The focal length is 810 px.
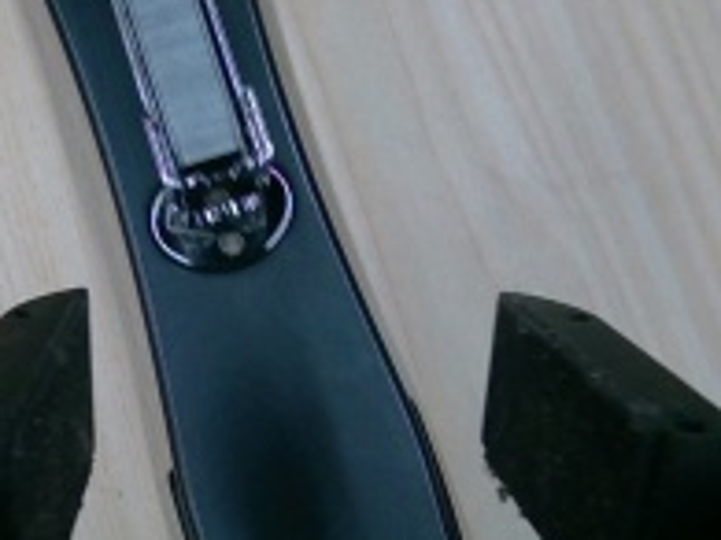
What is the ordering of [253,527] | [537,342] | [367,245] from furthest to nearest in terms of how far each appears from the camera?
1. [367,245]
2. [253,527]
3. [537,342]

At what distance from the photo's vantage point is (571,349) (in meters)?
0.088

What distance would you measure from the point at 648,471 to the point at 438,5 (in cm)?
13.9

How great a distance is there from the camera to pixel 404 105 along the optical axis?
0.183m

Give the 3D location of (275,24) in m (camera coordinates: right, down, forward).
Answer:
(-0.020, -0.055, 0.183)

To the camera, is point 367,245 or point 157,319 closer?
point 157,319

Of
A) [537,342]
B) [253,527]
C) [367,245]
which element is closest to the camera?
[537,342]

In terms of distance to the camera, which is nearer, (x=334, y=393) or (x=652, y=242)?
(x=334, y=393)

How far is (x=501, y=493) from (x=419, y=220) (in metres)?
0.059

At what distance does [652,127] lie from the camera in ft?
0.623

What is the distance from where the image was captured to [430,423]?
0.559 feet

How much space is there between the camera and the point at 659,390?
0.080 m

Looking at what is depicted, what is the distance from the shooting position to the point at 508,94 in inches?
7.36

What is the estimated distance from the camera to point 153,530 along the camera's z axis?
158 mm

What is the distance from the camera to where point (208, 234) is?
155mm

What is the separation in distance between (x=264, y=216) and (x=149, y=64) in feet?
0.124

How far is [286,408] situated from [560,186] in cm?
7.9

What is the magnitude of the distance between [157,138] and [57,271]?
51 mm

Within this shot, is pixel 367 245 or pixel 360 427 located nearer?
pixel 360 427

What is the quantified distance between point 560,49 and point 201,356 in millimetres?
106

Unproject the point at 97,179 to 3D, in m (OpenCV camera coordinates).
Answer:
(-0.057, -0.020, 0.170)

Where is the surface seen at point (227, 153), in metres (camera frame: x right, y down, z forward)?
(-0.022, -0.019, 0.132)

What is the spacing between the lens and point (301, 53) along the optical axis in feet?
0.598
